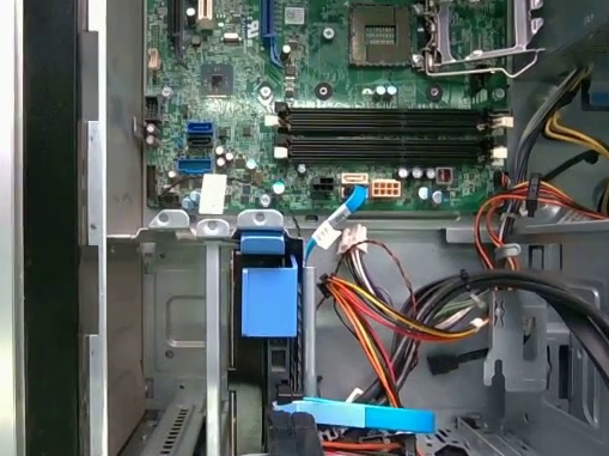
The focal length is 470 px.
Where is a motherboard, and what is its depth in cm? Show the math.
Pixel: (290, 86)
Edges: (146, 86), (506, 86)
Size in pixels = 506 − 146 = 360 px
Actual size ≈ 24.1 cm
Depth = focal length × actual size ÷ size in pixels = 470 × 24.1 ÷ 360 = 31.5 cm
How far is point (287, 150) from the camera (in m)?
0.310
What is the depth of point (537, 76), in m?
0.316
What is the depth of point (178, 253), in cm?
33.1
